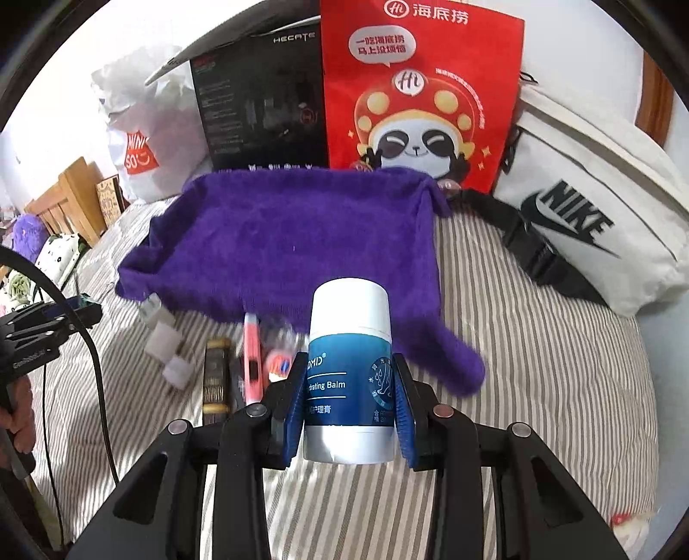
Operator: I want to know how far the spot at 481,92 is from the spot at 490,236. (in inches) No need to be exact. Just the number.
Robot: 7
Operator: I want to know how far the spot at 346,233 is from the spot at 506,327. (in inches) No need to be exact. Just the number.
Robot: 7
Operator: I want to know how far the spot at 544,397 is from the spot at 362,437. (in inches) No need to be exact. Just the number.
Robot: 7
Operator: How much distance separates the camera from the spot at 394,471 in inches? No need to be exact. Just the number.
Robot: 6
